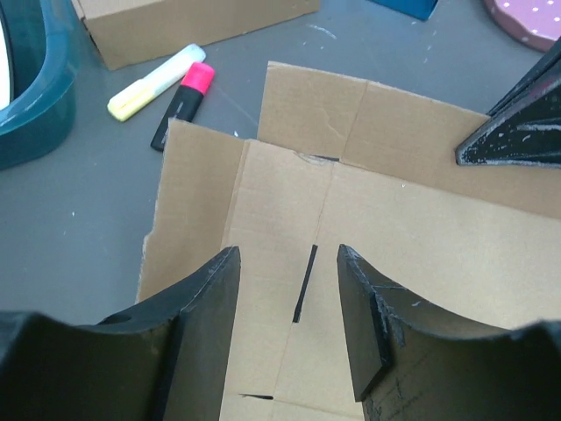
Measured at the fingertips, my distance to the yellow highlighter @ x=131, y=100 is 0.274 metres.
Compared with the jaws, the pink-capped marker @ x=195, y=83 is off to the left.
For the fingers to line up with the paper box @ x=466, y=236, the hand should shift 0.124 metres right.
